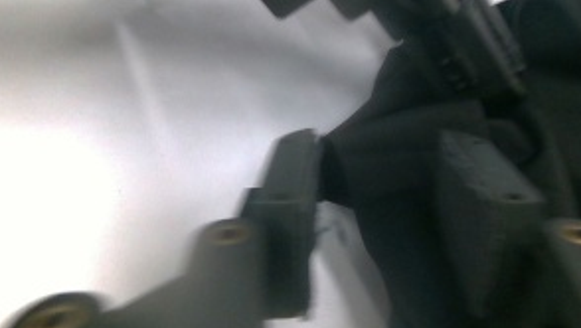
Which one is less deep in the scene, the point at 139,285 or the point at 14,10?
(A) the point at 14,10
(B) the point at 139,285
(B)
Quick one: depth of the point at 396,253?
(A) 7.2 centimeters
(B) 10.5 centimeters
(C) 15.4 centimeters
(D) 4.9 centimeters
(B)
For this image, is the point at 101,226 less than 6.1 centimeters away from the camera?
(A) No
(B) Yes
(A)
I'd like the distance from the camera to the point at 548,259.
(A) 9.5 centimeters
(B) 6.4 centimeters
(B)
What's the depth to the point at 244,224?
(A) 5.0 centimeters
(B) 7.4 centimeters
(B)
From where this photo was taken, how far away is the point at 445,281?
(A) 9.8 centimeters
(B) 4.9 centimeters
(A)
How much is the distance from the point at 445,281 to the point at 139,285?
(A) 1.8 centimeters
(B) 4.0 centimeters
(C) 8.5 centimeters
(C)
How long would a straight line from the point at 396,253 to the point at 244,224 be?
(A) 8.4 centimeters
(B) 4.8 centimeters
(B)
